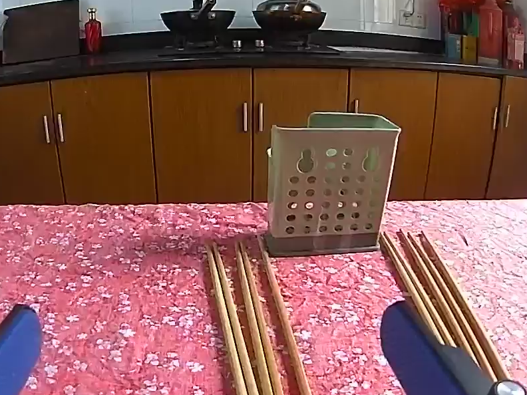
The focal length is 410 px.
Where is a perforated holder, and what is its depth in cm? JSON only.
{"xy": [331, 167], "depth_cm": 39.6}
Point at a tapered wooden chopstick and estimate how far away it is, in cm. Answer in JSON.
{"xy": [209, 251], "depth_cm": 44.2}
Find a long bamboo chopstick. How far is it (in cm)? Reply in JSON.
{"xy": [486, 344], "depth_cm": 27.4}
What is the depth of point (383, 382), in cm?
26.2
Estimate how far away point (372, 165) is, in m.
0.398
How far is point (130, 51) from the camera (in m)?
1.802
